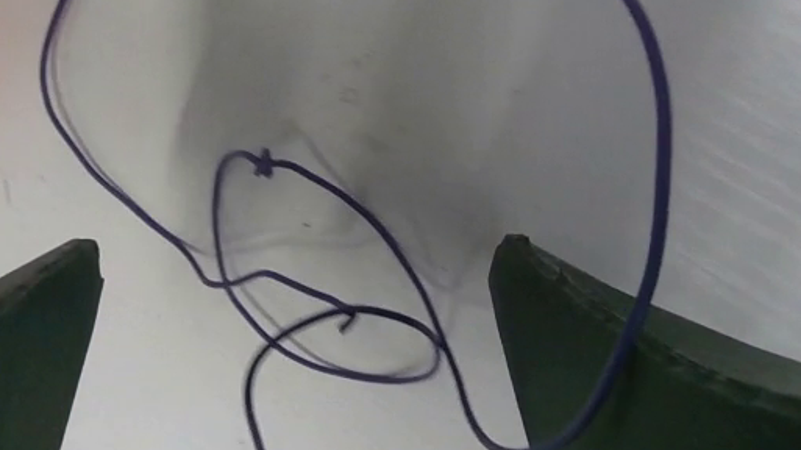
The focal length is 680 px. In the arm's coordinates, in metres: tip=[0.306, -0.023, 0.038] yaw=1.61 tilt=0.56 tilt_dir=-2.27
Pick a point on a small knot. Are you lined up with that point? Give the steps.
Small knot: at (266, 157)
Spot straight below the gripper: (335, 198)
Error right in the picture ~ -0.020 m
Error up in the picture ~ 0.007 m
Picture right, in the arm's axes = (cos(yaw), sin(yaw)) = (cos(1.61), sin(1.61)) = (-0.039, 0.999)
Picture up, in the arm's axes = (-sin(yaw), cos(yaw)) = (-0.999, -0.039)
Move = error right * picture right + error up * picture up = -0.020 * (-0.039, 0.999) + 0.007 * (-0.999, -0.039) = (-0.006, -0.020) m
Target = tip + move = (0.306, -0.023) + (-0.006, -0.020) = (0.300, -0.043) m
Distance to move = sqrt((-0.006)**2 + (-0.020)**2) = 0.021 m
Lined up (within 0.02 m)? 0.021 >= 0.02, so no
